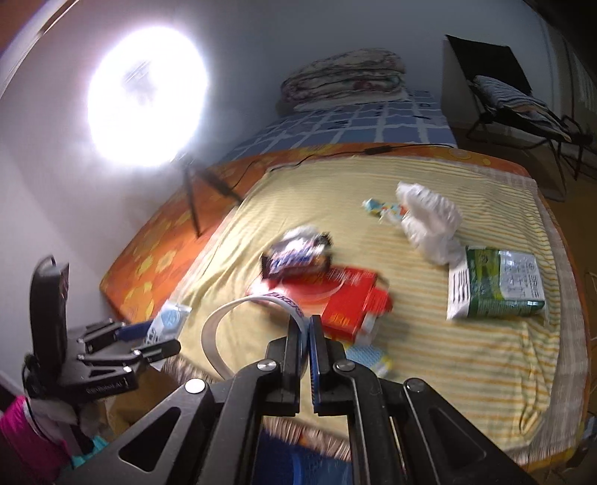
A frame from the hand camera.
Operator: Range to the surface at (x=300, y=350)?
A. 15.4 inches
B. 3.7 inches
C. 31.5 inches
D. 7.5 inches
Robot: B. 3.7 inches
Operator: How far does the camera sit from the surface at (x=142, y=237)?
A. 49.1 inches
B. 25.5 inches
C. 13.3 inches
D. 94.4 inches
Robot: B. 25.5 inches
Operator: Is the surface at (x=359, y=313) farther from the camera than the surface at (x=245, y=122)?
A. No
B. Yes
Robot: A. No
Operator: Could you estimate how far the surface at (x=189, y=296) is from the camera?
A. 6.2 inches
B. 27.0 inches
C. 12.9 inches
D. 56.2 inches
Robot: C. 12.9 inches
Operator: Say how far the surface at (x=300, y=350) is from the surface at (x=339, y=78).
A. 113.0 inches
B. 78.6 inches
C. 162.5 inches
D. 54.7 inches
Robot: D. 54.7 inches
